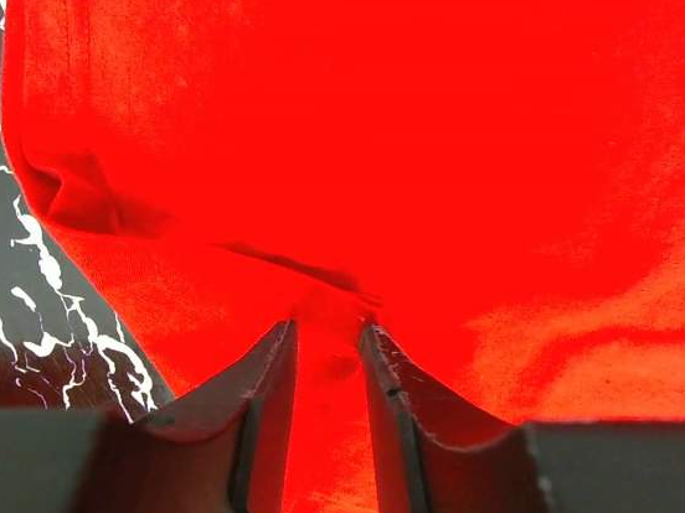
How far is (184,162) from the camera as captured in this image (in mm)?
147

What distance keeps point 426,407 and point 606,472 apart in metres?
0.054

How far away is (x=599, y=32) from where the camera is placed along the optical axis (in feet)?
0.378

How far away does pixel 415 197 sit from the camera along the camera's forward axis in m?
0.135

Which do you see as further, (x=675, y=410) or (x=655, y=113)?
(x=675, y=410)

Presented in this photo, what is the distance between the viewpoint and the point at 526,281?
13.6 centimetres

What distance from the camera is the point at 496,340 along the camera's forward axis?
0.143m

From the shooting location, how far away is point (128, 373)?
18.1cm

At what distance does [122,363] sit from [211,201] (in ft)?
0.260

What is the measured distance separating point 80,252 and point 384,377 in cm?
11.2

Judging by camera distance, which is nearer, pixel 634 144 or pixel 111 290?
pixel 634 144

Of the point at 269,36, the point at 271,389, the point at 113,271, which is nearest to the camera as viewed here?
the point at 271,389

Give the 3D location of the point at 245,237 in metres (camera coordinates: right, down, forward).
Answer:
(-0.030, -0.006, 0.149)

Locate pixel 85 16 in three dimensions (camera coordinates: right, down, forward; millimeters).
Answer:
(-76, -71, 143)

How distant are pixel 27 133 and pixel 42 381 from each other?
0.102 meters

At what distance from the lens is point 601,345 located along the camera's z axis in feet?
0.449

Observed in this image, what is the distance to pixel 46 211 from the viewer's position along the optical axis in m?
0.155

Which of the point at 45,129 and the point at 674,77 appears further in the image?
the point at 45,129

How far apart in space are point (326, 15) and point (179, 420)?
105 mm

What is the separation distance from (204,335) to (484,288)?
92 mm

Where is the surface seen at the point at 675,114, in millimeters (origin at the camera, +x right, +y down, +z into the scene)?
(79, -34, 117)

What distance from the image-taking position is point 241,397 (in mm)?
88

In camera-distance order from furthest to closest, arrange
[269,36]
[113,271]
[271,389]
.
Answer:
[113,271] > [269,36] > [271,389]
